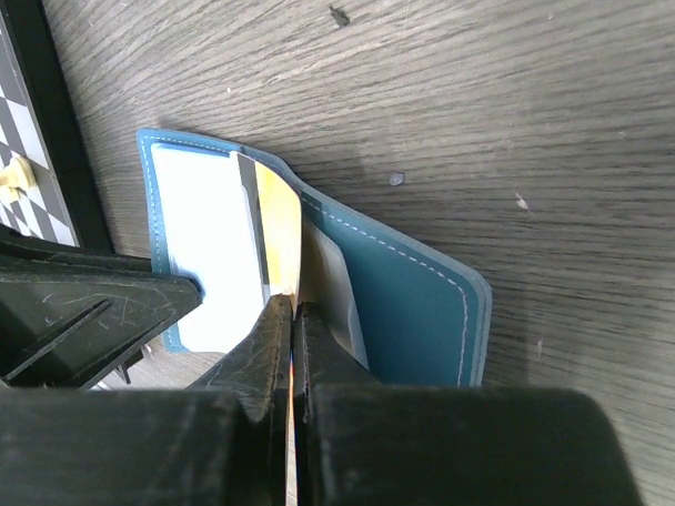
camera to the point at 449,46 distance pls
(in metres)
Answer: 0.10 metres
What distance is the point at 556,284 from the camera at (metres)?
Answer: 0.10 metres
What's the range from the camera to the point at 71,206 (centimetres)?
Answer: 26 centimetres
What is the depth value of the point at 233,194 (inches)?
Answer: 7 inches
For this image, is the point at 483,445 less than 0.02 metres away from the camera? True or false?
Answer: False
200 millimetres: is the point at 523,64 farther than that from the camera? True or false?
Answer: False
